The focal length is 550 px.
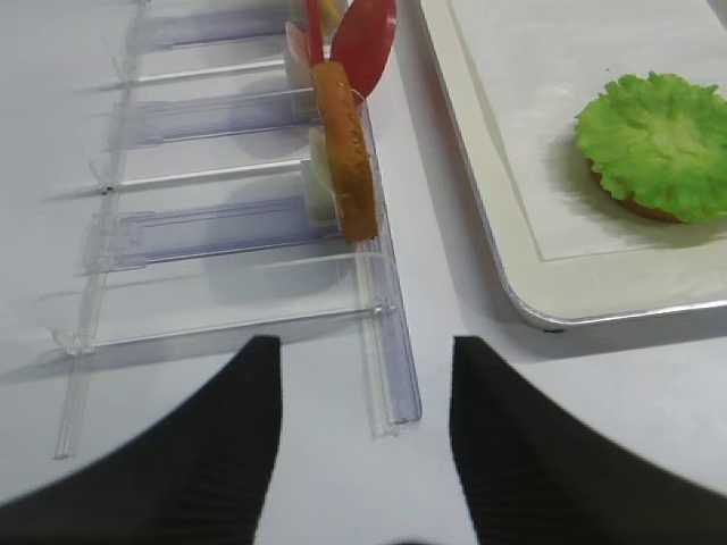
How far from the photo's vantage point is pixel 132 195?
411mm

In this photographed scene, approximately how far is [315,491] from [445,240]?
0.18m

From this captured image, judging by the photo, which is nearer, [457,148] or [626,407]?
[626,407]

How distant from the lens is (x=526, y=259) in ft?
1.14

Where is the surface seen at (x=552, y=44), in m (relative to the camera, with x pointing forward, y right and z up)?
(0.475, 0.159, 0.171)

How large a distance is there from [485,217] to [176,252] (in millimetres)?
209

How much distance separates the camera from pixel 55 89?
479mm

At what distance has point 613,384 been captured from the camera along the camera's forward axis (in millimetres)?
315

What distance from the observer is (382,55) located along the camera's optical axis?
38.8cm

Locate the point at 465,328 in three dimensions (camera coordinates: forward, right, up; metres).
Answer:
(0.340, 0.061, -0.050)

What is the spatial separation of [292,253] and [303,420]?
112 millimetres

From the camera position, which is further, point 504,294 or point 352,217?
point 504,294

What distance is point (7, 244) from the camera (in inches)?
15.59

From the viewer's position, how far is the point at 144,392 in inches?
12.86

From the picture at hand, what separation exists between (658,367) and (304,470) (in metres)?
0.21

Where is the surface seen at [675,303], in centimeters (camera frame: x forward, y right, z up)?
(32.4, 17.9, -3.3)

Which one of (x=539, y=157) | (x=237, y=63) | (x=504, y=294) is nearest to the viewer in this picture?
(x=504, y=294)

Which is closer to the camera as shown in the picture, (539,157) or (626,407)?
(626,407)

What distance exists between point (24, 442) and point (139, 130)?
0.24 meters

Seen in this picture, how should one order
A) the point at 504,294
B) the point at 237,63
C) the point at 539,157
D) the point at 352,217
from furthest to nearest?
the point at 237,63, the point at 539,157, the point at 504,294, the point at 352,217

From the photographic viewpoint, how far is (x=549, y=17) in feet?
1.62

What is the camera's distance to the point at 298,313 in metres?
0.35

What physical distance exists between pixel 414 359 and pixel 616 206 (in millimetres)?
175
